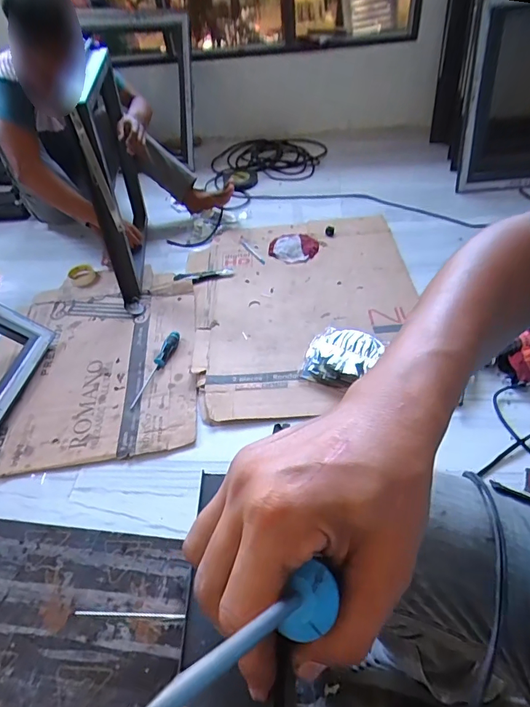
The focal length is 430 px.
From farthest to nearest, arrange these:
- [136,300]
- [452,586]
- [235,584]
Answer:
[136,300] > [452,586] > [235,584]

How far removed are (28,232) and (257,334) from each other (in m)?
1.111

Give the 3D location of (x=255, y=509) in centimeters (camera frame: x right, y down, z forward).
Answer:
(-0.4, 5.9, 16.2)

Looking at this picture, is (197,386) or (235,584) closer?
(235,584)

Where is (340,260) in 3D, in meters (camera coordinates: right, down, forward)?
(0.234, -0.286, 1.339)

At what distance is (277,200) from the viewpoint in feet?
5.512

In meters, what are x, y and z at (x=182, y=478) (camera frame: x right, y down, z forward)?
(-0.172, 0.262, 0.910)

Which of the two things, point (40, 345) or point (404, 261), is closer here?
point (40, 345)

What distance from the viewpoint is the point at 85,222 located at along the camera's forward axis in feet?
4.647

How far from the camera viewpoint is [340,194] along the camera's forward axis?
1.609 m

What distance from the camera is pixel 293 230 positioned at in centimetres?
149.1

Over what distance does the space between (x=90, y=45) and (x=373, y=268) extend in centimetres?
103.6

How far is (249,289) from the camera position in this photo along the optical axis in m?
1.310

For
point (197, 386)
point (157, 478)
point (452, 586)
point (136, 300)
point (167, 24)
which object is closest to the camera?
point (452, 586)

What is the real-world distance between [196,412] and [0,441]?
0.459m

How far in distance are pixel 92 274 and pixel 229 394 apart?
0.722 metres

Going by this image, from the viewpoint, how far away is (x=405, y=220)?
1.447 metres

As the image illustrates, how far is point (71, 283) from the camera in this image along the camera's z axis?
140.8 cm

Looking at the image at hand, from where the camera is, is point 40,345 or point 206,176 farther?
point 206,176

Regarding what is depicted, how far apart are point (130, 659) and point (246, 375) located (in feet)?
1.980

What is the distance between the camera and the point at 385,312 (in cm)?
119.5

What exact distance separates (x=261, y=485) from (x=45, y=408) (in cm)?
105.4

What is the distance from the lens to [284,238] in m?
1.453
